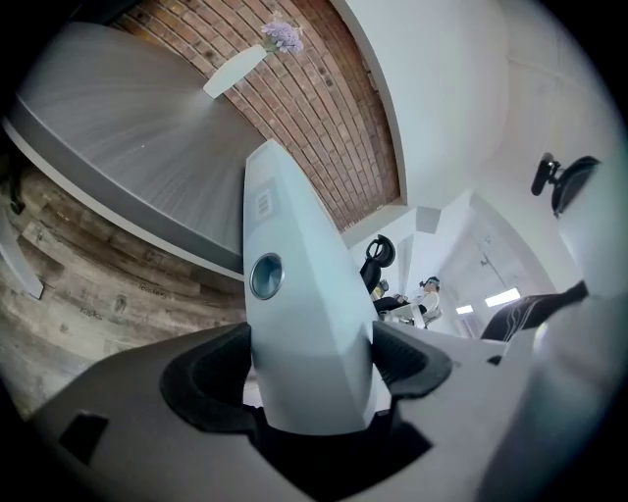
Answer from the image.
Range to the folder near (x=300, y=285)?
about 7.9 cm
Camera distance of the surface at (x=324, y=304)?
about 7.2 cm
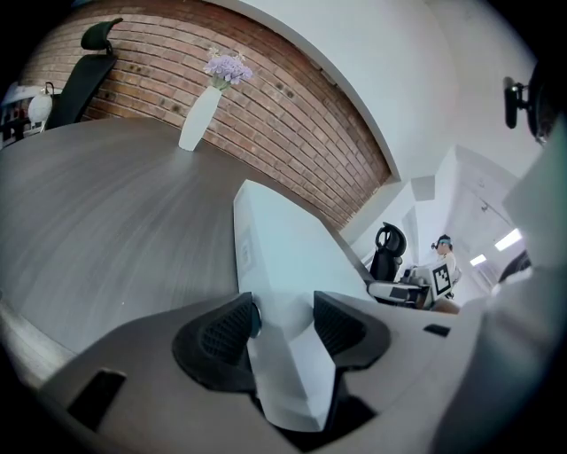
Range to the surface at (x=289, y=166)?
about 78.6 cm
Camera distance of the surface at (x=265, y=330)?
about 8.6 cm
